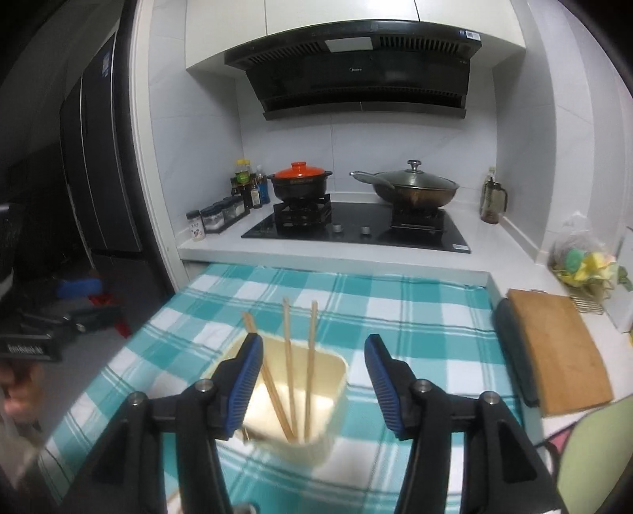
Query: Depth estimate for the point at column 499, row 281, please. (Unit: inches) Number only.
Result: 18.4
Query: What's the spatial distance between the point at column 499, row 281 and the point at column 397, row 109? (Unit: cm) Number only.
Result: 76.2
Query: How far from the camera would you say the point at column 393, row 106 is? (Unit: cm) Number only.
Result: 76.8
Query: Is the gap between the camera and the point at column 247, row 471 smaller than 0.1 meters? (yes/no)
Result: no
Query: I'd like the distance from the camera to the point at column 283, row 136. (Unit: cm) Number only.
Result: 103.5
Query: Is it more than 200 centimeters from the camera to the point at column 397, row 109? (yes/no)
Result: no
